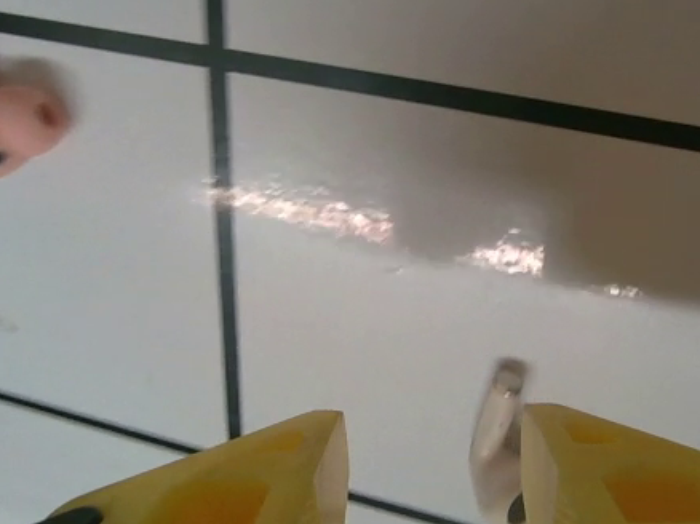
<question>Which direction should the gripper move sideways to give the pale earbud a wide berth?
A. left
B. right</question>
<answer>A.</answer>
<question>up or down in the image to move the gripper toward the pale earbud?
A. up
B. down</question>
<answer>B.</answer>
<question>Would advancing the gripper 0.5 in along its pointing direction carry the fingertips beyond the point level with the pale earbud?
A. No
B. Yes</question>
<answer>A.</answer>
